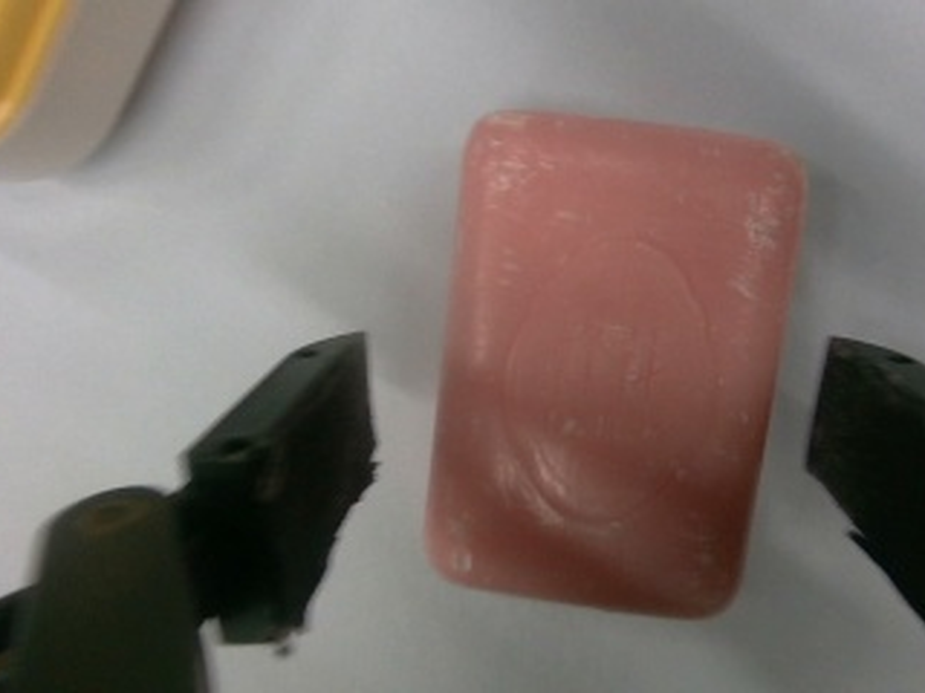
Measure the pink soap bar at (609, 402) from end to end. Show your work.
Real span: about 7.4 cm
Opposite edges: (587, 606), (640, 126)
Apparent span = sqrt((640 - 587)^2 + (606 - 126)^2) = 483 px
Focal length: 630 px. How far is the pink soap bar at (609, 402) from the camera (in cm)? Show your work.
Depth = focal length * real span / apparent span = 630 * 7.4 / 483 = 9.7 cm
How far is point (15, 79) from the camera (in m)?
0.089
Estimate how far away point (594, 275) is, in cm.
9.2
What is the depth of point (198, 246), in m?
0.125
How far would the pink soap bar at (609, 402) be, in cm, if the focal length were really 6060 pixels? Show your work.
Depth = focal length * real span / apparent span = 6060 * 7.4 / 483 = 92.8 cm
